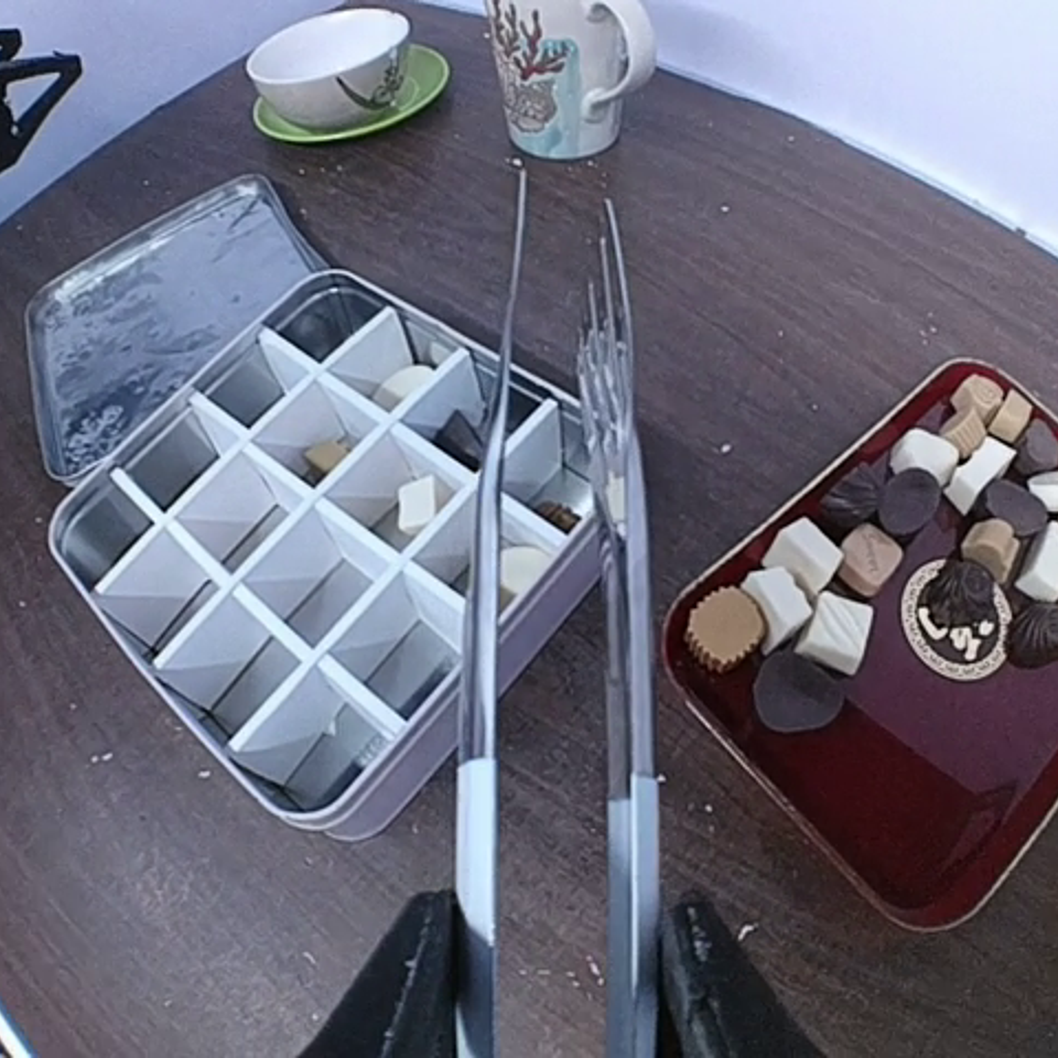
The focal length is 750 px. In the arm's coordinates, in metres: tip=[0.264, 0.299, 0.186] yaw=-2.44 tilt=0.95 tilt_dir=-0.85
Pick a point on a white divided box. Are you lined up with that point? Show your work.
White divided box: at (252, 664)
Going straight down, the gripper lands at: (577, 924)
Error right in the picture ~ -0.130 m
Error up in the picture ~ 0.100 m
Picture right, in the arm's axes = (cos(yaw), sin(yaw)) = (cos(-2.44), sin(-2.44)) = (-0.764, -0.645)
Picture up, in the arm's axes = (-sin(yaw), cos(yaw)) = (0.645, -0.764)
Move = error right * picture right + error up * picture up = -0.130 * (-0.764, -0.645) + 0.100 * (0.645, -0.764) = (0.164, 0.007) m
New position = tip + move = (0.264, 0.299) + (0.164, 0.007) = (0.428, 0.306) m
Distance to move = sqrt(0.164**2 + 0.007**2) = 0.164 m
Lined up (within 0.02 m)? 0.164 >= 0.02, so no
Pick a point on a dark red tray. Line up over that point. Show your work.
Dark red tray: at (977, 818)
Going straight down, the gripper lands at: (577, 924)
Error right in the picture ~ 0.161 m
Error up in the picture ~ 0.023 m
Picture right, in the arm's axes = (cos(yaw), sin(yaw)) = (cos(-2.44), sin(-2.44)) = (-0.764, -0.645)
Picture up, in the arm's axes = (-sin(yaw), cos(yaw)) = (0.645, -0.764)
Move = error right * picture right + error up * picture up = 0.161 * (-0.764, -0.645) + 0.023 * (0.645, -0.764) = (-0.108, -0.121) m
New position = tip + move = (0.264, 0.299) + (-0.108, -0.121) = (0.156, 0.178) m
Distance to move = sqrt((-0.108)**2 + (-0.121)**2) = 0.162 m
Lined up to begin with (within 0.02 m)? 0.162 >= 0.02, so no
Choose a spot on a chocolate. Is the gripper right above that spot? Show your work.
Chocolate: at (964, 594)
Going straight down, the gripper lands at: (577, 924)
Error right in the picture ~ 0.164 m
Error up in the picture ~ 0.113 m
Picture right, in the arm's axes = (cos(yaw), sin(yaw)) = (cos(-2.44), sin(-2.44)) = (-0.764, -0.645)
Picture up, in the arm's axes = (-sin(yaw), cos(yaw)) = (0.645, -0.764)
Move = error right * picture right + error up * picture up = 0.164 * (-0.764, -0.645) + 0.113 * (0.645, -0.764) = (-0.052, -0.192) m
New position = tip + move = (0.264, 0.299) + (-0.052, -0.192) = (0.212, 0.107) m
Distance to move = sqrt((-0.052)**2 + (-0.192)**2) = 0.199 m
Lined up (within 0.02 m)? 0.199 >= 0.02, so no
